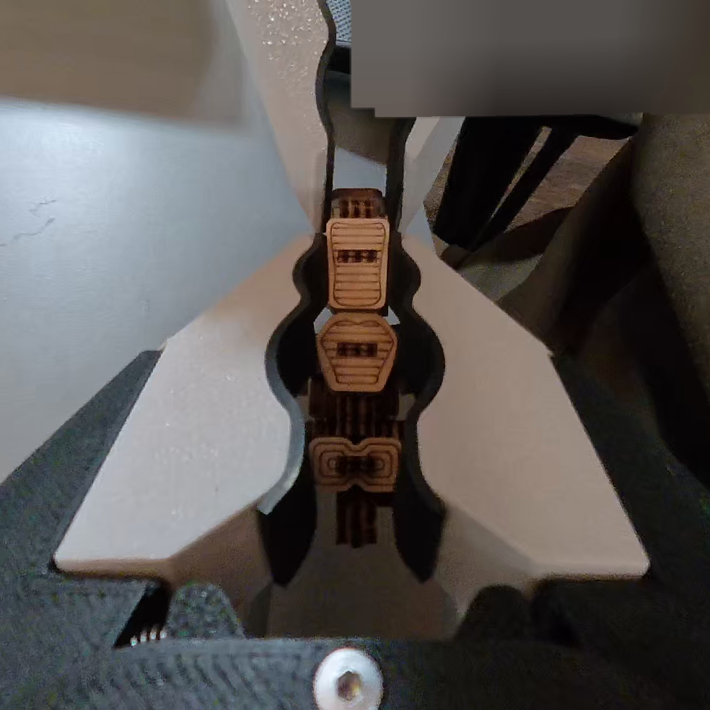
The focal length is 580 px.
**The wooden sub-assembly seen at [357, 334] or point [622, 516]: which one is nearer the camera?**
Point [622, 516]

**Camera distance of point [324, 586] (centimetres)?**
17 cm

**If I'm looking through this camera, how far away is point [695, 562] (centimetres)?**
7 cm

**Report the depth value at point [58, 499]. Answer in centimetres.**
7 cm

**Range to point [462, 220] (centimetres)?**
43 cm

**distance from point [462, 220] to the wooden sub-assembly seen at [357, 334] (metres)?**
0.32 m

